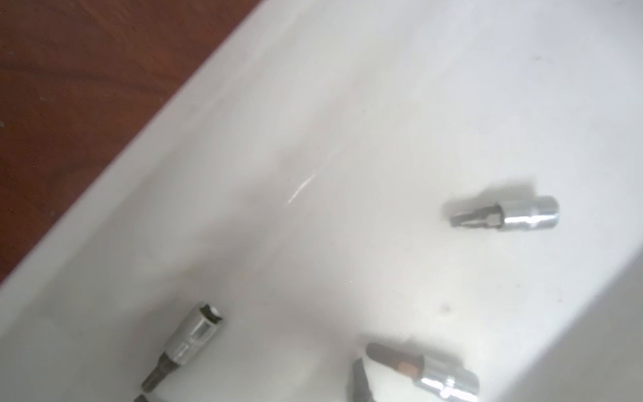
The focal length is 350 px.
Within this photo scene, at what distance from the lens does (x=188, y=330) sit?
4.56 inches

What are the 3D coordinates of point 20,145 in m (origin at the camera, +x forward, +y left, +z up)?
(0.126, 0.102, 0.017)

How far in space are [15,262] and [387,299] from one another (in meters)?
0.130

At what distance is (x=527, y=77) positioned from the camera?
0.122 m

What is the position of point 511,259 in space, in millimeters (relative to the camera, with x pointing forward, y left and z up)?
(121, -69, -20)

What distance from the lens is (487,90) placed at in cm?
12.2

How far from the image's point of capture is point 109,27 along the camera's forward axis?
0.127 m

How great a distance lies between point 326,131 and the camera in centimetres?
12.3

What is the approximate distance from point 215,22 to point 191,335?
0.100 meters

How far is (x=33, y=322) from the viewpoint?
12.2cm

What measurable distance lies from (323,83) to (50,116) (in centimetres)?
9.4

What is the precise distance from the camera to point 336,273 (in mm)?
122

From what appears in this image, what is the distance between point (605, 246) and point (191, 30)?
0.536 feet

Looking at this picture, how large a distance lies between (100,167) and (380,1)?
0.108 m

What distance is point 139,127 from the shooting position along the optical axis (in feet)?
0.409

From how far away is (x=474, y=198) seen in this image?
12.2 centimetres

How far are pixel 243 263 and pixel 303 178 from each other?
0.114 ft

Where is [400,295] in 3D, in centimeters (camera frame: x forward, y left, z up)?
(12.1, -2.9, -3.2)
